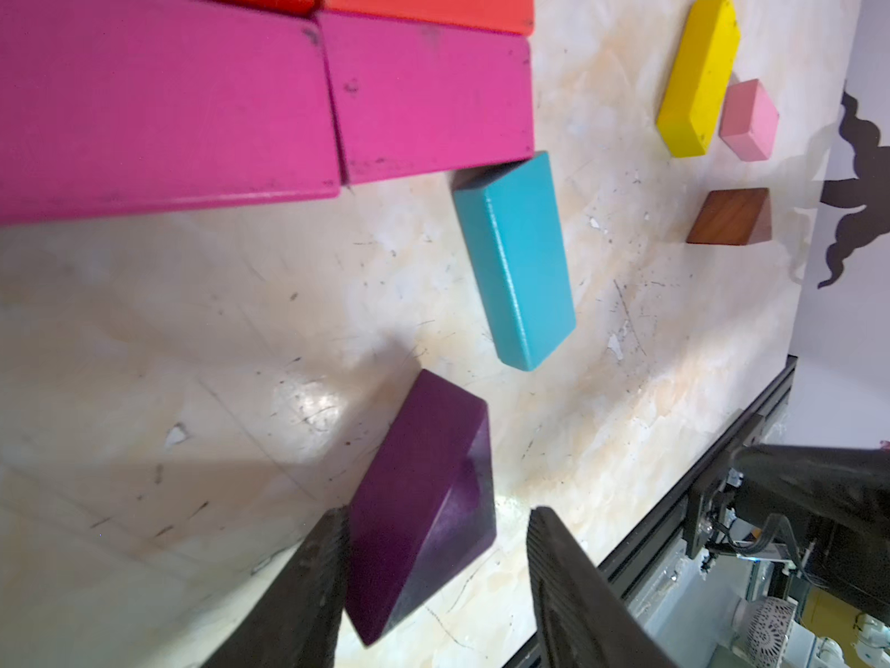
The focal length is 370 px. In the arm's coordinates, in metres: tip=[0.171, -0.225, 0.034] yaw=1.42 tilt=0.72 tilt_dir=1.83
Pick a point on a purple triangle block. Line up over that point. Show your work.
Purple triangle block: at (416, 498)
Where the gripper would land: (433, 531)
Gap right in the picture ≈ -0.002 m
Gap up in the picture ≈ 0.008 m
Picture right, in the arm's axes = (cos(yaw), sin(yaw)) = (cos(1.42), sin(1.42)) = (0.150, 0.989)
Picture up, in the arm's axes = (-sin(yaw), cos(yaw)) = (-0.989, 0.150)
Move = gap right * picture right + gap up * picture up = -0.002 * (0.150, 0.989) + 0.008 * (-0.989, 0.150) = (-0.008, -0.001) m
New position = tip + move = (0.171, -0.225) + (-0.008, -0.001) = (0.163, -0.226) m
Distance to move = sqrt((-0.008)^2 + (-0.001)^2) = 0.008 m
Lined up to begin with (within 0.02 m)? 0.008 < 0.02, so yes
